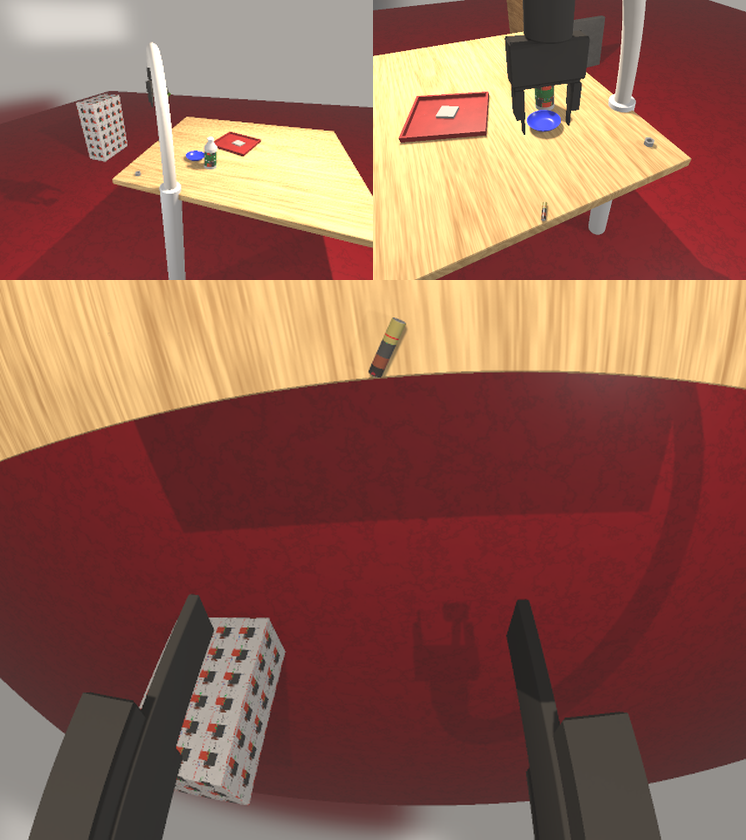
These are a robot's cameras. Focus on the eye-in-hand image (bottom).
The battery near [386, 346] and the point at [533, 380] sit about 0.90 m from each other.
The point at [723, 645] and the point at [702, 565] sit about 0.77 m from each other.
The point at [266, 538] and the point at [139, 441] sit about 0.56 m from each other.
